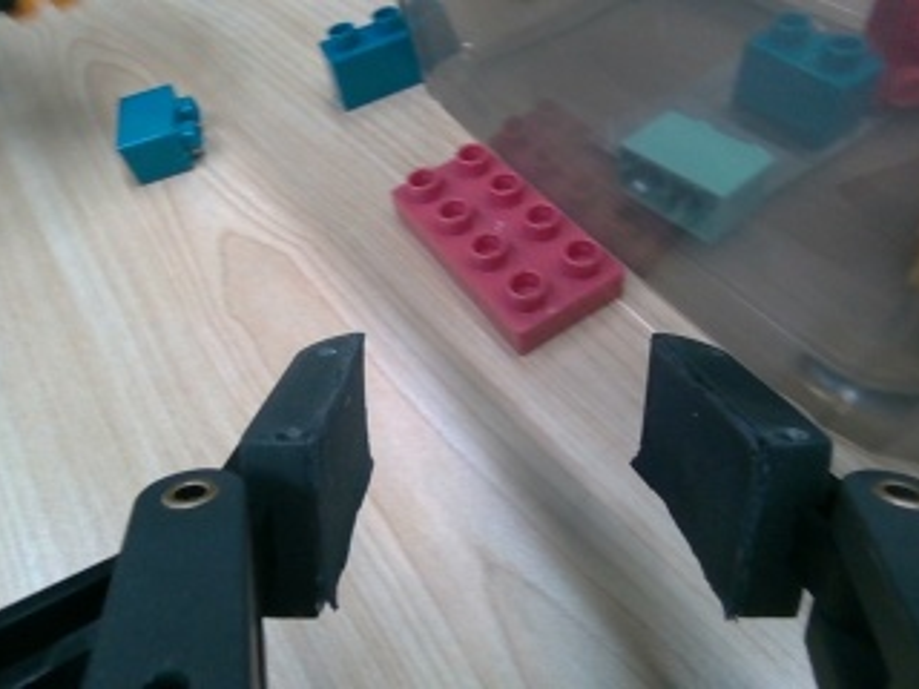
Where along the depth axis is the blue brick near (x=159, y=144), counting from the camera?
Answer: Depth: 7.9 inches.
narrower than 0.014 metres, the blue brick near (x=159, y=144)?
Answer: no
